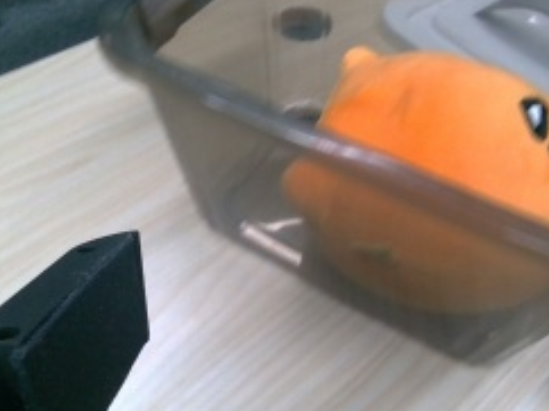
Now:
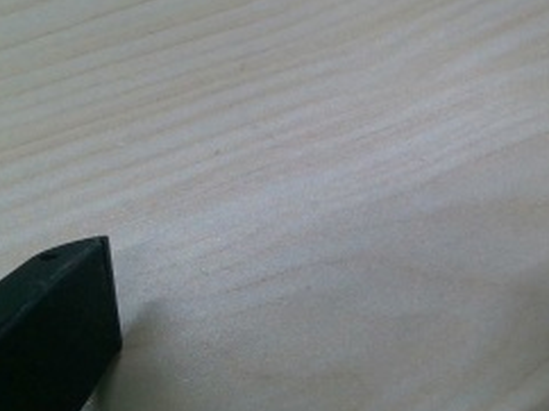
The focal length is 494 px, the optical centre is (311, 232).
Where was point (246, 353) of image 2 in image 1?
out of view
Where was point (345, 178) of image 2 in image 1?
out of view
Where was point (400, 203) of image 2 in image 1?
out of view
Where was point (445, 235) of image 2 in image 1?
out of view
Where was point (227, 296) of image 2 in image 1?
out of view
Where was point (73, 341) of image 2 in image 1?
on the gripper
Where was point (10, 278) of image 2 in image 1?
on the gripper
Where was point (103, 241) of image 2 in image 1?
on the gripper
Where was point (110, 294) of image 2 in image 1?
on the gripper
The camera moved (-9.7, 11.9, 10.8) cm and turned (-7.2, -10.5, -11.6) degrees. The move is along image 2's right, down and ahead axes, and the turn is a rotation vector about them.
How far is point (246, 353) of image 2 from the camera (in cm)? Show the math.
In image 1: out of view, so can't triangulate
Depth by eye ≈ 9.7 cm
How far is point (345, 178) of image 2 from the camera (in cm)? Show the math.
In image 1: out of view, so can't triangulate
Depth by eye ≈ 11.4 cm
